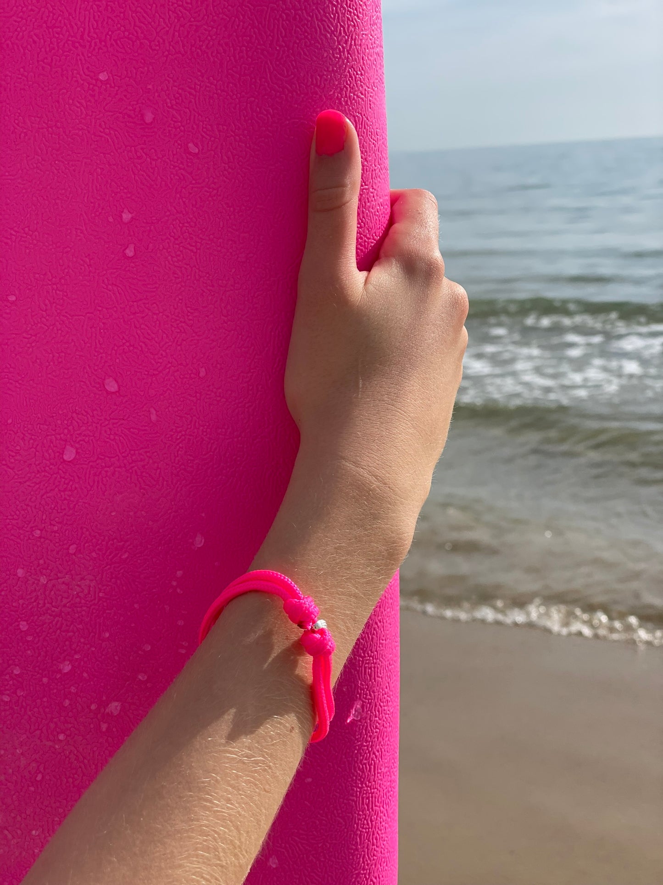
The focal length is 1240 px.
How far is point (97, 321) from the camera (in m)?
0.53
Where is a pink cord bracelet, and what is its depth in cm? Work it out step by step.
Position in the image: (301, 618)
Endpoints: (246, 572), (332, 716)
Size in pixels = sqrt((332 - 246)**2 + (716 - 572)**2) = 168 px
Real size ~ 6.3 cm
Depth = focal length * real size / size in pixels = 1240 * 6.3 / 168 = 46.5 cm
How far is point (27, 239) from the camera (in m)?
0.53
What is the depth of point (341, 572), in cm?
48.2
